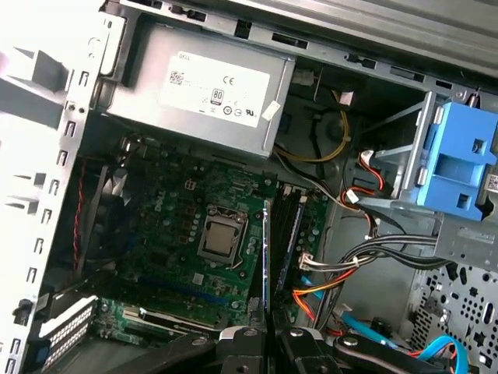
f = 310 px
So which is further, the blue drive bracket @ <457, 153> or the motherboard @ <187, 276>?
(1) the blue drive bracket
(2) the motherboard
2
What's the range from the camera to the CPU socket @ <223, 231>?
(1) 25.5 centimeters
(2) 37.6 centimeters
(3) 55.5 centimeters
2
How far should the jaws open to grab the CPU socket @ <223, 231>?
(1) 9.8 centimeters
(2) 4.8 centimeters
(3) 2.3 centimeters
2
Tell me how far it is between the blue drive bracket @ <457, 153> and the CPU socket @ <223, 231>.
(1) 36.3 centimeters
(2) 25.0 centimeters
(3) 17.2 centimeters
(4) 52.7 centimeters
2
